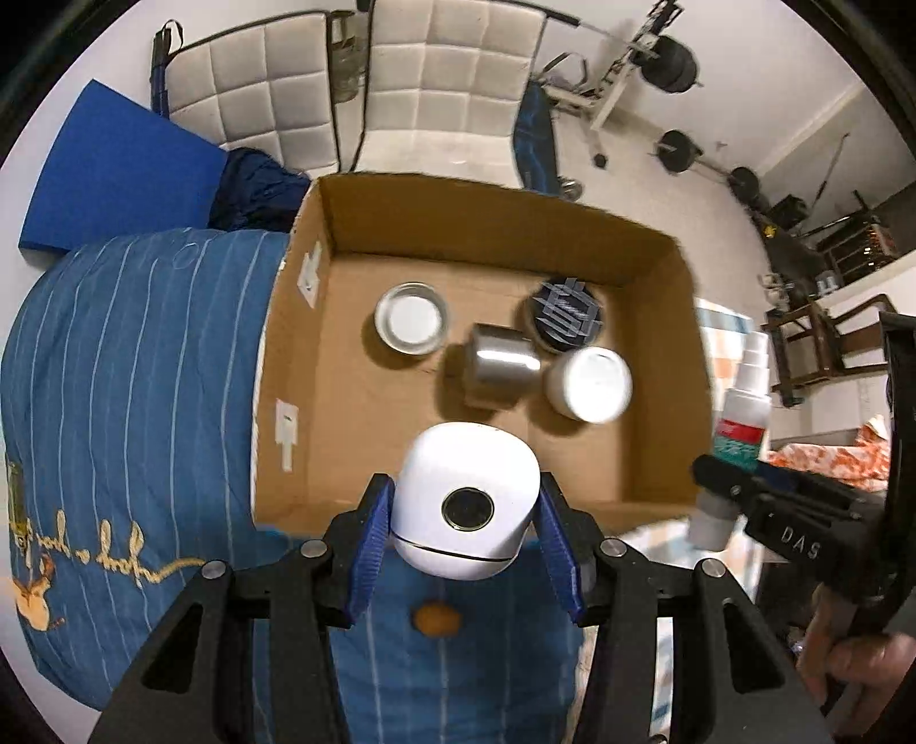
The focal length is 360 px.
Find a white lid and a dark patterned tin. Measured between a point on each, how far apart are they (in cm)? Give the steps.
White lid: at (411, 317), depth ≈ 28.5 cm
Dark patterned tin: at (563, 314), depth ≈ 30.5 cm
Offset across the image ≈ 13.3 cm
Depth offset = 30.5 - 28.5 = 2.0 cm
Distance = sqrt(offset across the image^2 + depth offset^2) = sqrt(13.3^2 + 2.0^2) = 13.4 cm
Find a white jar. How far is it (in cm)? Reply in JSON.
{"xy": [589, 383], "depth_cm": 28.3}
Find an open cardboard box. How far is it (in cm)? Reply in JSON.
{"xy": [492, 224], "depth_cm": 27.3}
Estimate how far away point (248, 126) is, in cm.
48.9
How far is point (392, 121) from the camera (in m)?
0.683
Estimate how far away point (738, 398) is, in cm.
16.4
